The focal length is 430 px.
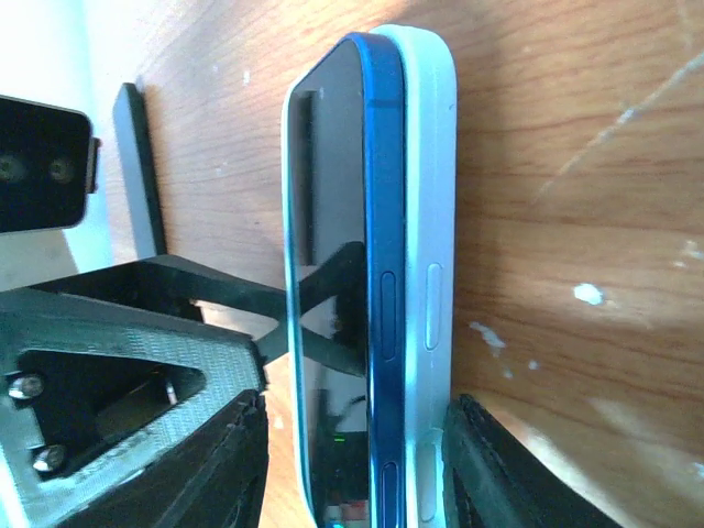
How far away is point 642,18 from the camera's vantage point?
7.0 cm

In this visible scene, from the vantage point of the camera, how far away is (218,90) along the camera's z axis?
20.7 centimetres

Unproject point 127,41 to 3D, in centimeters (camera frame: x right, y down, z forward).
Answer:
(-17.6, -17.3, 33.4)

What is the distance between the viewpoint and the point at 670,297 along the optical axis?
0.071m

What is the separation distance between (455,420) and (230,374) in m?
0.062

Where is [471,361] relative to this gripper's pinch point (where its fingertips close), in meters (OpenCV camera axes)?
(0.028, -0.008, 0.011)

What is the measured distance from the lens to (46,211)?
14.8 cm

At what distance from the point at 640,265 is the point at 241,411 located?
0.076 metres

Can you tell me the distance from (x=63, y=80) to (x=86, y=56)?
0.043m

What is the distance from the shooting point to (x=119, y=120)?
33.9 centimetres

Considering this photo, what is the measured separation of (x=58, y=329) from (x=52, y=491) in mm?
45

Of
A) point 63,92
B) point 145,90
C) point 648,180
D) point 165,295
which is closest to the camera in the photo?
point 648,180

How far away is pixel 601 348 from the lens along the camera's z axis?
0.266 ft

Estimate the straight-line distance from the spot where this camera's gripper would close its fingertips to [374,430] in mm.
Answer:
8

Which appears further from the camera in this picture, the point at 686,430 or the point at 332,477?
the point at 332,477

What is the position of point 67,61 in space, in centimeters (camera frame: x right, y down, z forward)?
(-35.3, -25.0, 52.9)

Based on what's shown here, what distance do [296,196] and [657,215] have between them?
0.088 metres

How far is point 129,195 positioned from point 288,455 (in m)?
0.263

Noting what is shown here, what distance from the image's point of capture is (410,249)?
0.083 meters

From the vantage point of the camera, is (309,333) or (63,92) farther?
(63,92)

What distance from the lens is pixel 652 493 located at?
0.077m

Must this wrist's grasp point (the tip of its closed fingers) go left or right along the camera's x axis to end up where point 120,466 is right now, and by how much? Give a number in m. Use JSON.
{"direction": "left", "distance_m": 0.066}

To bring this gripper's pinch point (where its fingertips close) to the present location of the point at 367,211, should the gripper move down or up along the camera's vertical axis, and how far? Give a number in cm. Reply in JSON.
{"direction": "up", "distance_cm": 4.2}

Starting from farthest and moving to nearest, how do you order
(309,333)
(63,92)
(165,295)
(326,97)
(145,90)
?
(63,92) > (145,90) > (165,295) > (309,333) > (326,97)

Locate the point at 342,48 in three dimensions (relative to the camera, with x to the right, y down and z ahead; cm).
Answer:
(-0.2, -4.3, 8.6)

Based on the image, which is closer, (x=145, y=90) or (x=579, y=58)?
(x=579, y=58)

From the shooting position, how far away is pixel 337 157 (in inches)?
3.68
